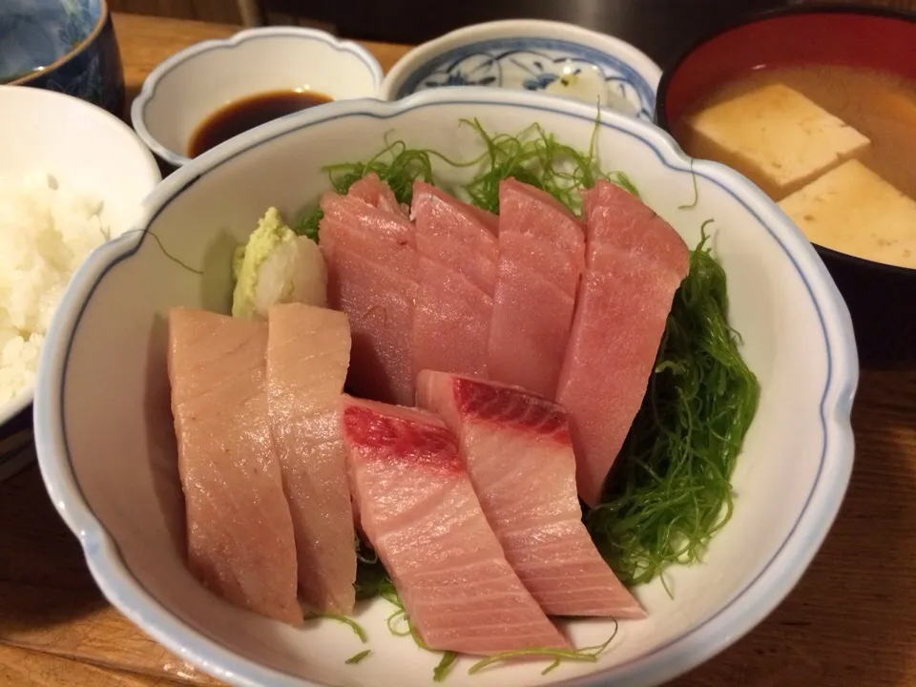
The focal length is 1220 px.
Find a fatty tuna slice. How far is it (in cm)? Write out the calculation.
Pixel: (616, 326)
Opposite edges: (588, 504), (636, 200)
Size in the image = √((636 - 588)² + (504 - 200)²) = 308 px
Real size ≈ 7.3 cm
Depth = focal length · real size / size in the image = 1220 · 7.3 / 308 = 28.9 cm
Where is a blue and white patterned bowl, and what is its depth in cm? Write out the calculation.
Pixel: (531, 65)
Opposite edges: (398, 61), (659, 72)
Size in the image = √((659 - 398)² + (72 - 61)²) = 261 px
Real size ≈ 9.0 cm
Depth = focal length · real size / size in the image = 1220 · 9.0 / 261 = 42.1 cm
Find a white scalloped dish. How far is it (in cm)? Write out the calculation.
Pixel: (245, 78)
Opposite edges: (131, 111), (364, 48)
Size in the image = √((364 - 131)² + (111 - 48)²) = 241 px
Real size ≈ 8.6 cm
Depth = focal length · real size / size in the image = 1220 · 8.6 / 241 = 43.5 cm
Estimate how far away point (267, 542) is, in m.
0.277
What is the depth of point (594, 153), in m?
0.322
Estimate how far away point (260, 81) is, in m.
0.445
